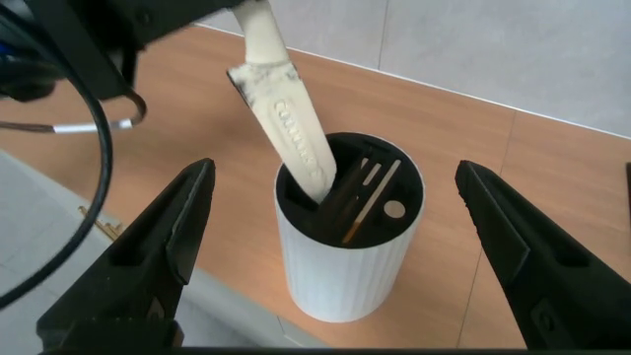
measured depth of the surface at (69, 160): 63.0cm.
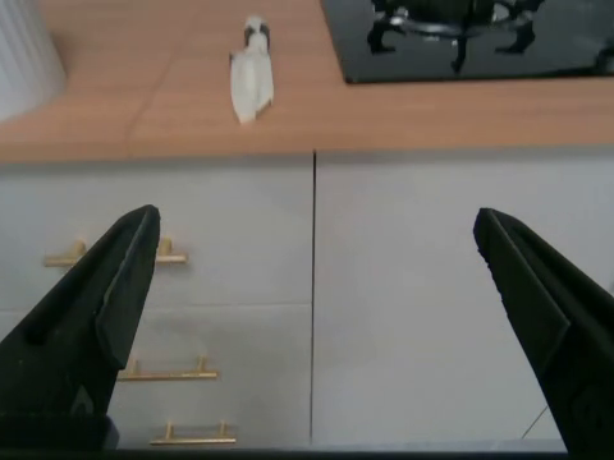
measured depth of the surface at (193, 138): 34.1cm.
